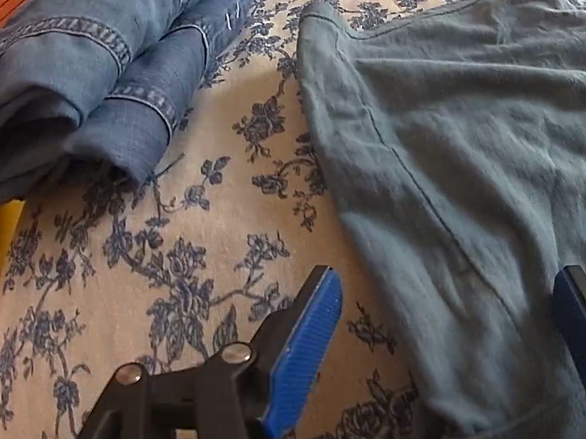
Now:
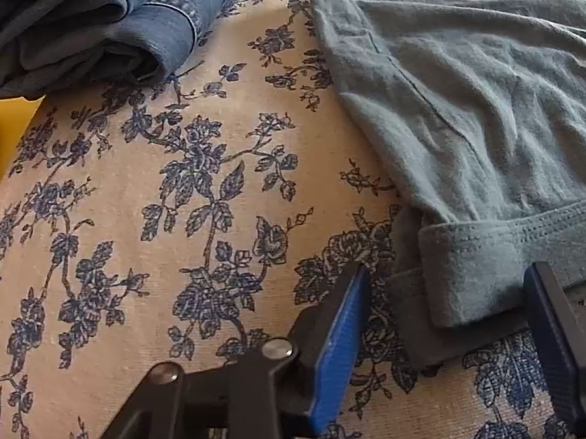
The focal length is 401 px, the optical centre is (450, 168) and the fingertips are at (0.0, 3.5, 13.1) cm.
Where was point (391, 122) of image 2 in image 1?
[402, 270]
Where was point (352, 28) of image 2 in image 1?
[349, 108]
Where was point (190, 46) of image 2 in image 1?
[165, 139]
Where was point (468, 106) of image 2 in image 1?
[497, 228]
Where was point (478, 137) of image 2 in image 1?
[513, 281]
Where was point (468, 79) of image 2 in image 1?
[495, 183]
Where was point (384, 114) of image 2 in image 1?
[392, 253]
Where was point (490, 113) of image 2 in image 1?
[525, 238]
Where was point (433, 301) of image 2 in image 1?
out of view
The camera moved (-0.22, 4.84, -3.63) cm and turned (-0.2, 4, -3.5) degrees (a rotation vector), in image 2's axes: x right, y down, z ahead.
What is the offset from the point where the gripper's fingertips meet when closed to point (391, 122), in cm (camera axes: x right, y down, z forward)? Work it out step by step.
Match in image 1: (402, 270)
Lens distortion: small
Without the rotation = (402, 270) rotated by (0.2, -4, 3.5) degrees = (367, 266)
Parallax in y = 266 - 122 = 144 px
Pixels from centre = 266 - 168 = 98 px
Depth = (focal length × move down - pixels from centre × move ahead) / parallax = (401 × 4.84 - 98 × (-3.63)) / 144 = (1940.84 - (-355.74)) / 144 = 2296.58 / 144 = 15.9 cm
Right of the camera = (x - centre x) × depth / focal length = (391 - 450) × 15.9 / 401 = -2.3 cm
Down from the camera = (y - centre y) × depth / focal length = (122 - 168) × 15.9 / 401 = -1.8 cm
From the fingertips = (right, down, depth) - fingertips = (-2.3, -1.8, 15.9) - (0.0, 3.5, 13.1) = (-2.3, -5.3, 2.8) cm
Between the fingers? no
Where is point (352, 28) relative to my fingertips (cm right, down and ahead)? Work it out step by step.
Match in image 1: (349, 108)
Lens distortion: too large to triangulate
Depth ≈ 21.6 cm
Right of the camera ≈ -5.6 cm
Down from the camera ≈ -8.0 cm
From the fingertips = (right, down, depth) - fingertips = (-5.6, -8.0, 21.6) - (0.0, 3.5, 13.1) = (-5.6, -11.5, 8.5) cm
Between the fingers? no
